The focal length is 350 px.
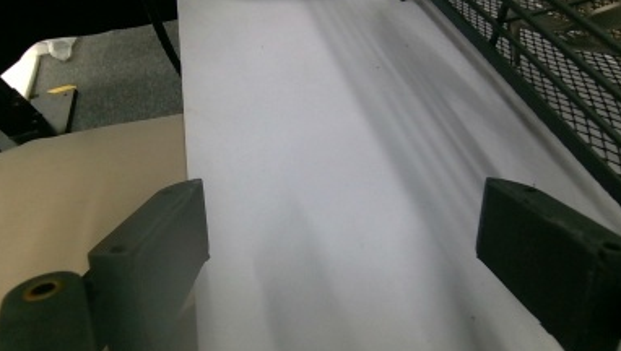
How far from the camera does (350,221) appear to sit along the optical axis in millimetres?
130

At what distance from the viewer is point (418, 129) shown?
0.499 feet

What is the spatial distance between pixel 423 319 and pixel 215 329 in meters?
0.066

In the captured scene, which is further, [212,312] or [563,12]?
[212,312]

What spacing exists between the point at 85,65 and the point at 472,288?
1.675m

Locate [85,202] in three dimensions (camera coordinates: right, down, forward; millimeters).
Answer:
(-154, 18, 240)

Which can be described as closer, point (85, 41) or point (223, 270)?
point (223, 270)

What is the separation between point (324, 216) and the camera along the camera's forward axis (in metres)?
0.133

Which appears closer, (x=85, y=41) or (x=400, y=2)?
(x=400, y=2)

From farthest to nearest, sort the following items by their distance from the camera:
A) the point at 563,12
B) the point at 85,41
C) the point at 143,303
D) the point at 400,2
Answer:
the point at 85,41, the point at 400,2, the point at 563,12, the point at 143,303

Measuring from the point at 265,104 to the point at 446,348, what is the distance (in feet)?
0.413

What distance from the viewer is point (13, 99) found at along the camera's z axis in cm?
112.3

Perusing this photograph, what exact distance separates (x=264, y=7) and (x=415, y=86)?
0.118m

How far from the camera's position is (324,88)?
0.572ft

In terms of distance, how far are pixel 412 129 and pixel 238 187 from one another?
7.8 centimetres

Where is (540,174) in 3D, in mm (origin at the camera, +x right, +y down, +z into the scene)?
(87, 0, 133)

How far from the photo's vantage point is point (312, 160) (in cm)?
14.9

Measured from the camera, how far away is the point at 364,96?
0.168 metres

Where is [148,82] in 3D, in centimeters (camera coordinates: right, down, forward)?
(-59.6, -34.5, 129.6)

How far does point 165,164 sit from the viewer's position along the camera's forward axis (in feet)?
0.864

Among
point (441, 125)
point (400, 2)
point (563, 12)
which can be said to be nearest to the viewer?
point (563, 12)

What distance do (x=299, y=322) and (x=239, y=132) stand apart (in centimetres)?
8.9

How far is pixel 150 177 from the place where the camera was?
0.837 feet
